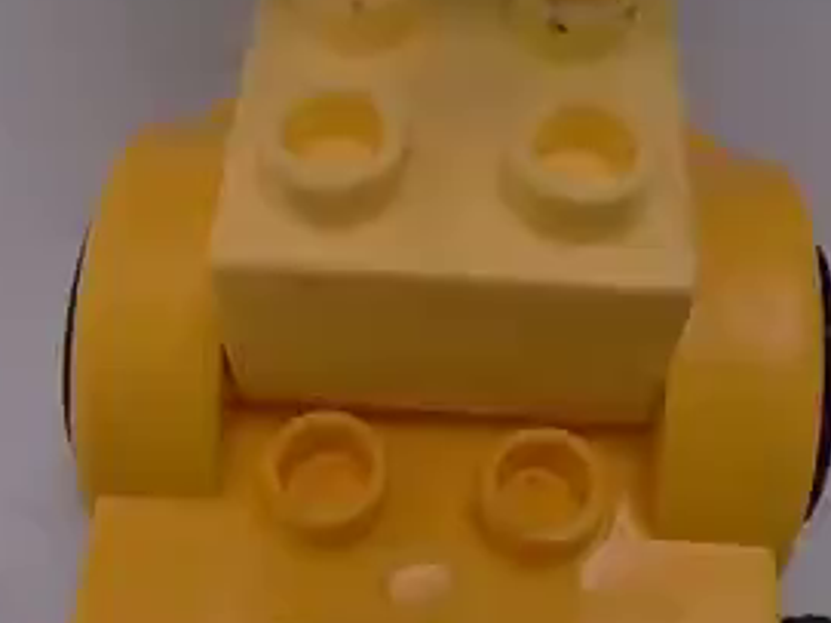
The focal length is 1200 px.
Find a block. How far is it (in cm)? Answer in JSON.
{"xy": [455, 201], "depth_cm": 8.2}
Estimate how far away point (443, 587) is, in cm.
8.7
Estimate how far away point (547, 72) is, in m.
0.087
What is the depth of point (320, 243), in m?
0.080
